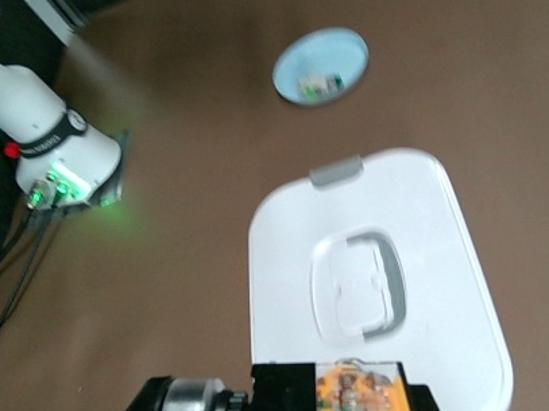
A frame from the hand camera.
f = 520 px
Q: Tell me the distance between the camera and the spot at column 499, row 196. Use cm.
A: 68.0 centimetres.
Q: Report the depth value at the spot at column 429, row 37. Use cm.
A: 92.4 centimetres.
Q: Next: depth of the spot at column 34, row 20 minus depth of the white box at column 364, row 280. Use cm.
A: 100.6 centimetres.
Q: distance from camera to the spot at column 441, row 23? Use cm.
A: 93.2 centimetres.
Q: How much further from the lens than the spot at column 385, row 198 is the spot at column 42, row 55? Use cm.
A: 93.3 centimetres.
Q: distance from camera to the spot at column 54, row 262? Use cm.
A: 99.0 centimetres.
